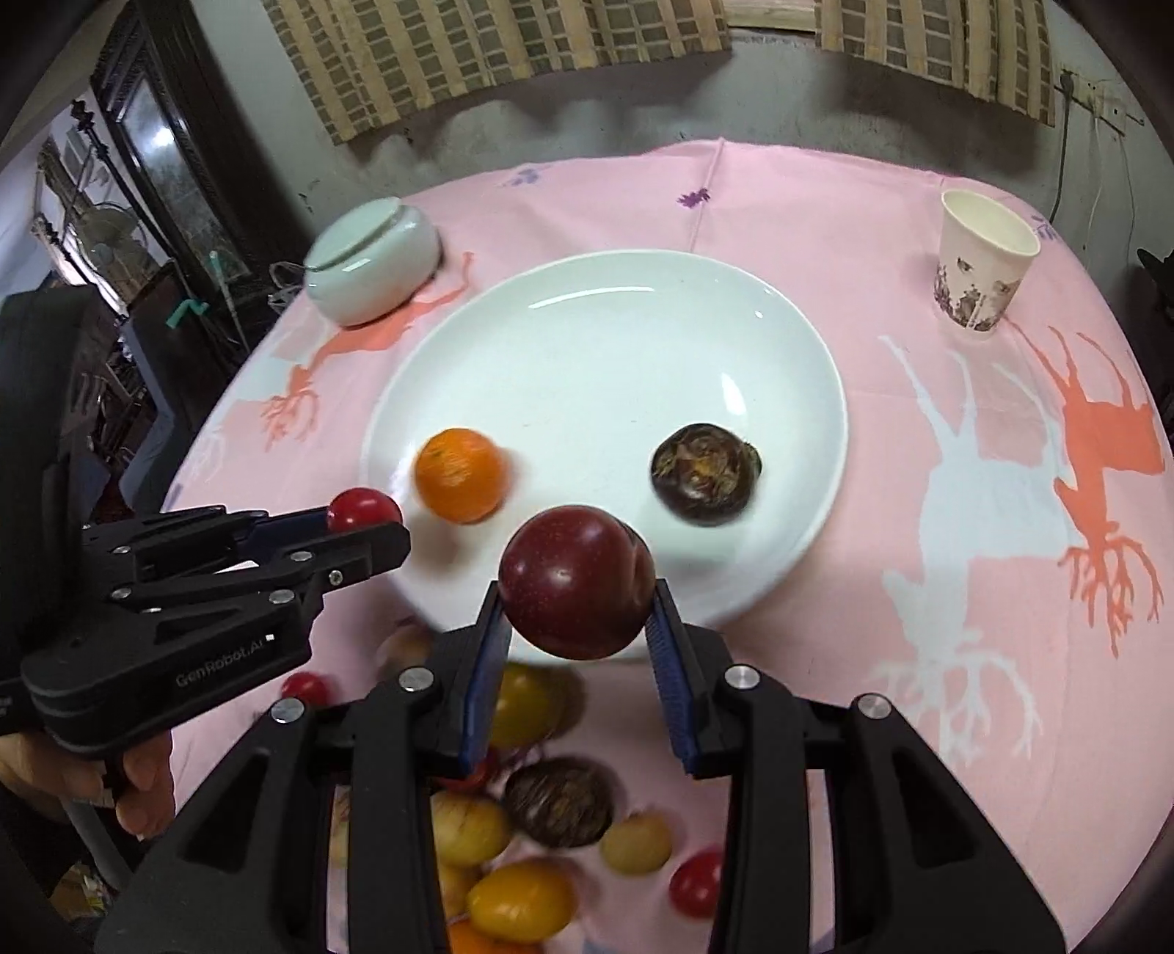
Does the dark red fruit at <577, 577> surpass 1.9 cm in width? Yes
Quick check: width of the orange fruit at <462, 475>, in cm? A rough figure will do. 5 cm
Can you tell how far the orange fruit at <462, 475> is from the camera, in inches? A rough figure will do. 8 in
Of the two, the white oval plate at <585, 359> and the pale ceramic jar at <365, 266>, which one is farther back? The pale ceramic jar
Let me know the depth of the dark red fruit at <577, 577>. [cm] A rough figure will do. 10 cm
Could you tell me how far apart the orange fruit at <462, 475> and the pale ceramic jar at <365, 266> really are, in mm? 255 mm
